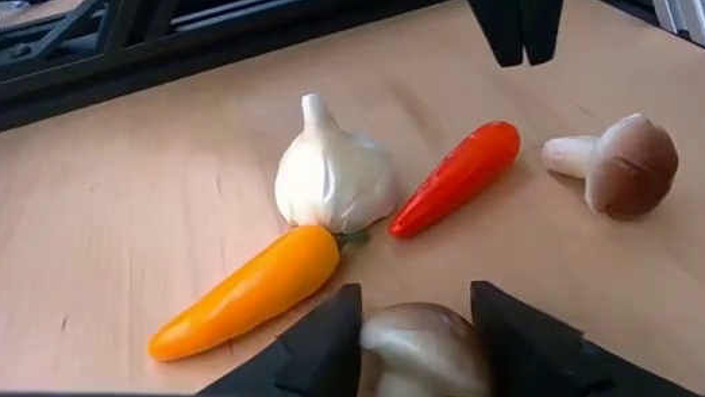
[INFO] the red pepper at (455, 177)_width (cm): 1.5
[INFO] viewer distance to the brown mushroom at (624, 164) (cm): 11.1
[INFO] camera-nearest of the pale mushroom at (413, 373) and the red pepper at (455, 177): pale mushroom
